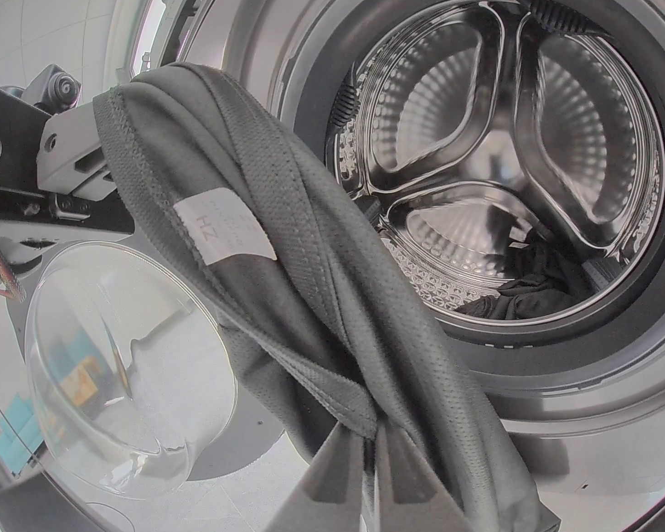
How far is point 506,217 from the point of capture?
0.36m

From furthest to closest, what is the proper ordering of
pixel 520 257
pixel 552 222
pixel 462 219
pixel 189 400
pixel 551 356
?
1. pixel 462 219
2. pixel 520 257
3. pixel 552 222
4. pixel 189 400
5. pixel 551 356

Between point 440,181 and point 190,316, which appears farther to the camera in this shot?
point 440,181

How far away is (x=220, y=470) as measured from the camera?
0.27 meters

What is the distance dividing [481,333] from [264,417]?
0.28 metres

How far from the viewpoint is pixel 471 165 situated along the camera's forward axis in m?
0.33

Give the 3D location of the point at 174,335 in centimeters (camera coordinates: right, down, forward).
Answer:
(-16.5, 6.8, 21.7)

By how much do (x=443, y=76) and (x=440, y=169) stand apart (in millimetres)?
162

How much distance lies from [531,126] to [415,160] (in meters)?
0.20

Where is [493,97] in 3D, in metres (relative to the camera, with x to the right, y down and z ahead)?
(0.226, -0.256, 0.258)

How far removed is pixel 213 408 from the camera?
243 millimetres

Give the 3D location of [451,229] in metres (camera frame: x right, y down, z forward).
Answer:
(0.235, -0.077, 0.435)

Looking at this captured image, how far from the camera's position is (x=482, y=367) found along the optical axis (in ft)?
0.59

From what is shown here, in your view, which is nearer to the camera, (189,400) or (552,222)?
(189,400)

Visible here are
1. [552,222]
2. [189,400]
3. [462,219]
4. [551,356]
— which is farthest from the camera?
[462,219]

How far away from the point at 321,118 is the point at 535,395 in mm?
297

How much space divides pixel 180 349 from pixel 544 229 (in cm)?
55.0

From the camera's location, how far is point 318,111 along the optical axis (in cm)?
17.0

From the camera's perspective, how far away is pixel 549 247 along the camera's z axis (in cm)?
28.7

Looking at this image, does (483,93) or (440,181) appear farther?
(440,181)

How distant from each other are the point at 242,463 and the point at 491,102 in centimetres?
64.9

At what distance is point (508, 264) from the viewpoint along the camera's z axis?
37.8 centimetres

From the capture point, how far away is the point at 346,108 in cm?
18.5
